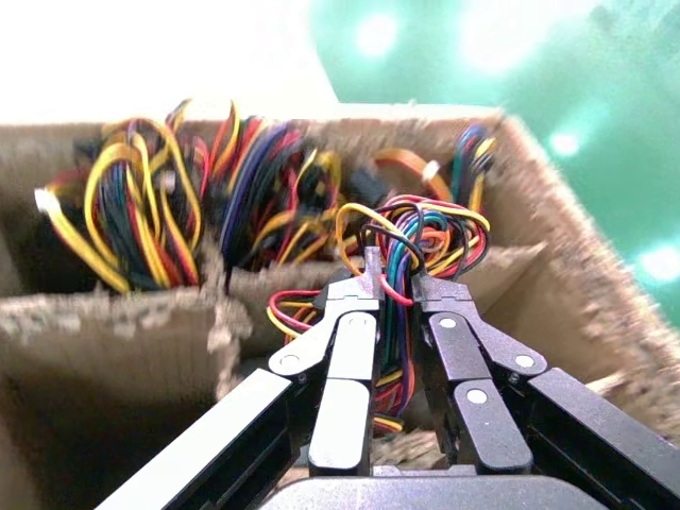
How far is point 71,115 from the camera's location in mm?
213

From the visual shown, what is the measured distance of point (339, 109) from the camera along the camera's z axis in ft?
0.830

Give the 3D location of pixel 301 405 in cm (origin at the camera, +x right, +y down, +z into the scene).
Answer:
(-0.8, 3.2, 9.8)

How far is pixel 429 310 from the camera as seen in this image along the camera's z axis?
4.71 inches

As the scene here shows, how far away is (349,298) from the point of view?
5.02 inches

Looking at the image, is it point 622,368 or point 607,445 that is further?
point 622,368

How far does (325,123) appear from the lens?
24.5cm

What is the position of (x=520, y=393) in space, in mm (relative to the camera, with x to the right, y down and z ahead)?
(38, 29, 94)

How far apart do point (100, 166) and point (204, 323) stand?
0.075 metres

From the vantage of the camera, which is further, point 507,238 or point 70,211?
point 507,238

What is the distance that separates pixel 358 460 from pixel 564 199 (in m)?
0.232

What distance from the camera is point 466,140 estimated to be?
9.20 inches

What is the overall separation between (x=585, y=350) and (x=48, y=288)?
0.286 m

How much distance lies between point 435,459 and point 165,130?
0.171m

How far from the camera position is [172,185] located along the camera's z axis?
0.198 m

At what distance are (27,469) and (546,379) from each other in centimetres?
20.2

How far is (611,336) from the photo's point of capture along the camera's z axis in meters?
0.230

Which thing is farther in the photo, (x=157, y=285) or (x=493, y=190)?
(x=493, y=190)

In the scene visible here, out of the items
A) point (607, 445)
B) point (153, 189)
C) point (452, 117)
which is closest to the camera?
point (607, 445)

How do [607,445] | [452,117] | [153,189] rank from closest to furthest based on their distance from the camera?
[607,445] → [153,189] → [452,117]

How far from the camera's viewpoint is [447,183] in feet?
0.895

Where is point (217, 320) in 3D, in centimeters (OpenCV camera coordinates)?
(-5.1, 2.8, 19.7)

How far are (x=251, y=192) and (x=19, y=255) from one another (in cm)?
12.1
